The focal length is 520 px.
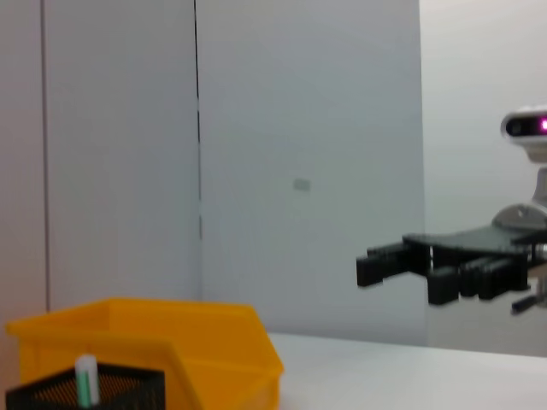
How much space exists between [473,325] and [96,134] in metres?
1.223

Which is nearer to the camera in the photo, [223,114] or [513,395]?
[513,395]

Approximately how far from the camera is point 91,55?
0.674 metres

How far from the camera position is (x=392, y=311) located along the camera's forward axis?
0.842m

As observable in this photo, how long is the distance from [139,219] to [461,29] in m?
1.153

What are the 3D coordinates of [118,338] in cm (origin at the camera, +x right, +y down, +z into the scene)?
(-11.9, 10.5, 41.8)

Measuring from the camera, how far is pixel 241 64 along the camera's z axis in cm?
93.4

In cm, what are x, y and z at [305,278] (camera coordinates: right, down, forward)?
(6.5, 12.4, 89.3)

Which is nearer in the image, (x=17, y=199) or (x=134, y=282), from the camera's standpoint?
(x=17, y=199)

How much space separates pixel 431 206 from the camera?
1513 millimetres

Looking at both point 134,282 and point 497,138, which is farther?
point 497,138

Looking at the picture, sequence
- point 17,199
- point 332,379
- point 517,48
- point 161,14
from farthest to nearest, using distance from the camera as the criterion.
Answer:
point 517,48, point 161,14, point 332,379, point 17,199

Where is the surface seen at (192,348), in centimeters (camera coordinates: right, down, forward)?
(-7.7, 14.6, 54.0)

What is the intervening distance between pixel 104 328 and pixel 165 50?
478mm

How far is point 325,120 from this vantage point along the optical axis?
87.9 centimetres

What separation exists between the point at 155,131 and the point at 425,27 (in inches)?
40.06

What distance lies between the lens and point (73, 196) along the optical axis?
0.627 metres

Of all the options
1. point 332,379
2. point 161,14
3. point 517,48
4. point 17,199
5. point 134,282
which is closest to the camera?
point 17,199

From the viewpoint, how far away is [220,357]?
1.723ft

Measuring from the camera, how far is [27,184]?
56.1 centimetres

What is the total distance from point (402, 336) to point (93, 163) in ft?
1.766

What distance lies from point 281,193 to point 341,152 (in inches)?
4.94

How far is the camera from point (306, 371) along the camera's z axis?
0.692m
